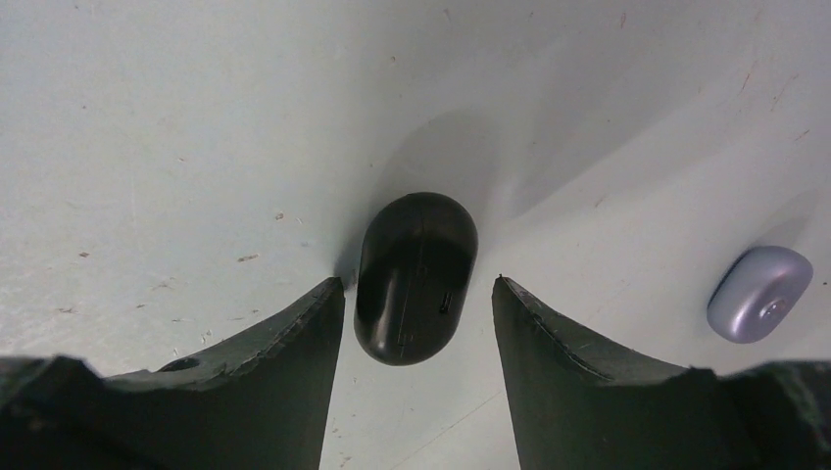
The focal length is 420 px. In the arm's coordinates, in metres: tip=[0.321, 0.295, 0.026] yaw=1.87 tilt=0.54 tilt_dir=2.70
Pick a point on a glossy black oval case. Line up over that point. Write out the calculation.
Glossy black oval case: pixel (419, 239)
Where the gripper would land: (417, 285)
Error right in the image ≈ -0.001 m
Error up in the image ≈ 0.021 m
Image right, in the arm's axes = (cos(yaw), sin(yaw)) = (cos(1.87), sin(1.87)) = (-0.295, 0.956)
Image up, in the arm's axes = (-sin(yaw), cos(yaw)) = (-0.956, -0.295)
Move = error right × image right + error up × image up = -0.001 × (-0.295, 0.956) + 0.021 × (-0.956, -0.295) = (-0.020, -0.007) m
Goal = tip + move = (0.321, 0.295) + (-0.020, -0.007) = (0.301, 0.288) m
Distance to move = √((-0.020)² + (-0.007)²) = 0.021 m
Lined up to begin with (within 0.02 m)? 0.021 ≥ 0.02, so no
